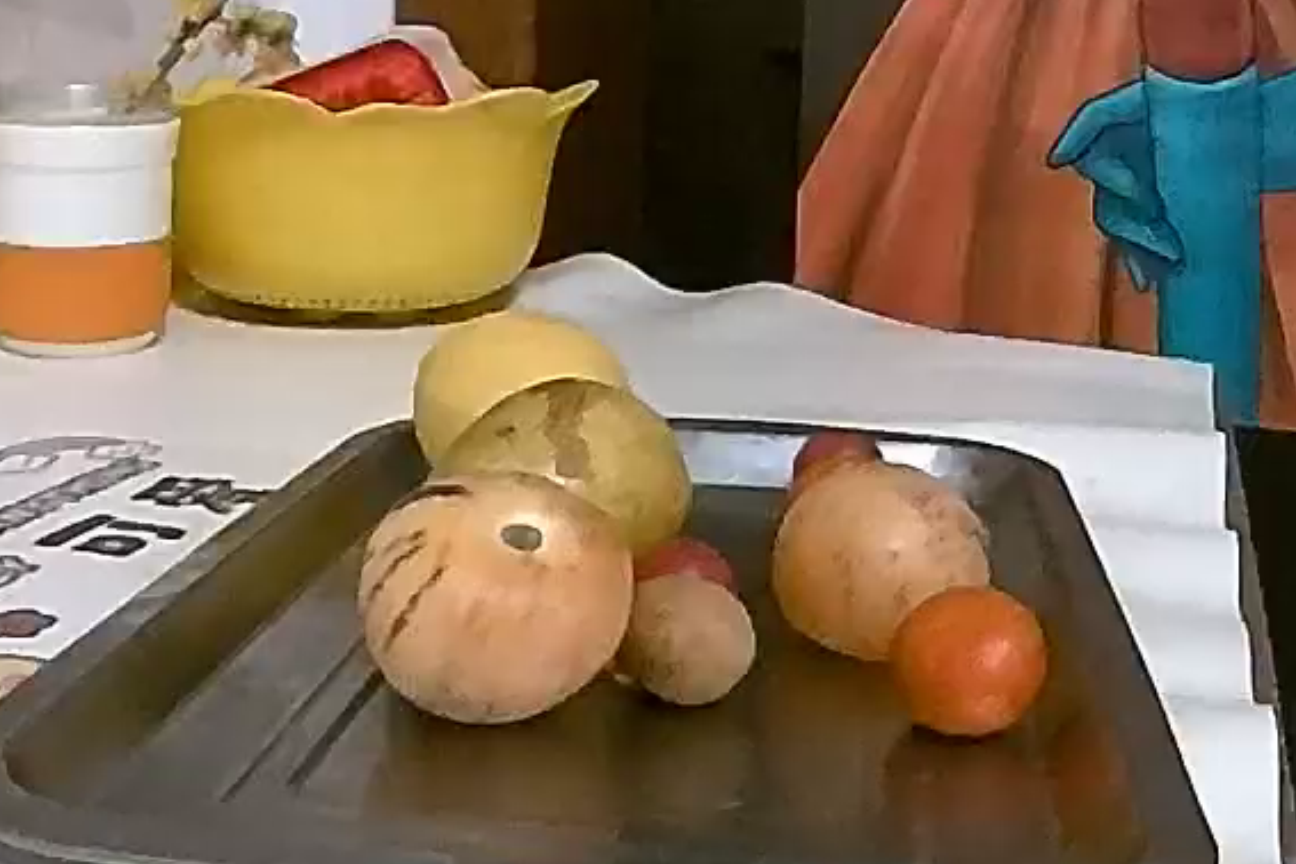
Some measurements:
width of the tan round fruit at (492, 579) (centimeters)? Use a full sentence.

A grasp on the tan round fruit at (492, 579) requires a jaw opening of about 5.1 cm.

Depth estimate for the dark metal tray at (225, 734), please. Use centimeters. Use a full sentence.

Judging by eye, the dark metal tray at (225, 734) is 32.6 cm from the camera.

